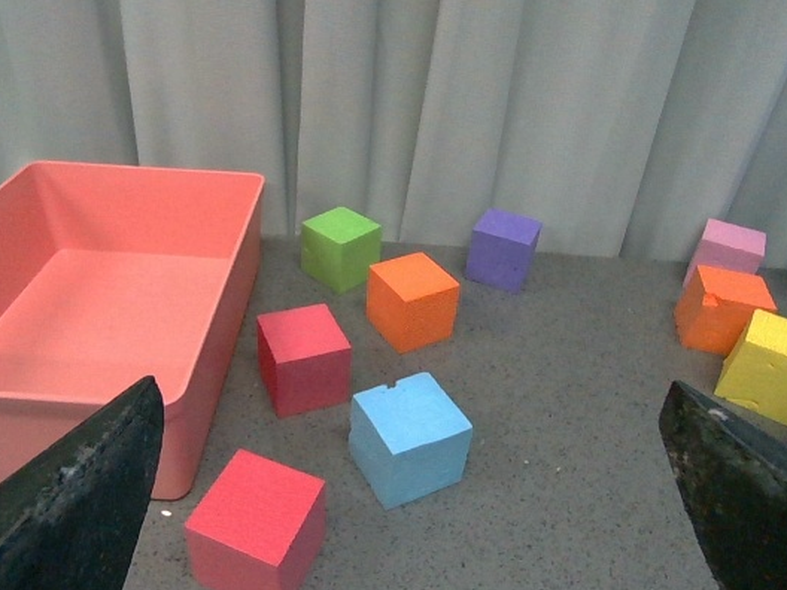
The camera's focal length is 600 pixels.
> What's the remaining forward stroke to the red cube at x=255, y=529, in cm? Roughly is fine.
about 14 centimetres
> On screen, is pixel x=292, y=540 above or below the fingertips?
below
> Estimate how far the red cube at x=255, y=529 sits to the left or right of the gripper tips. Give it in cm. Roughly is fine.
left 6 centimetres
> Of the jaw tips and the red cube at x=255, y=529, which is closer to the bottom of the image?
the red cube at x=255, y=529
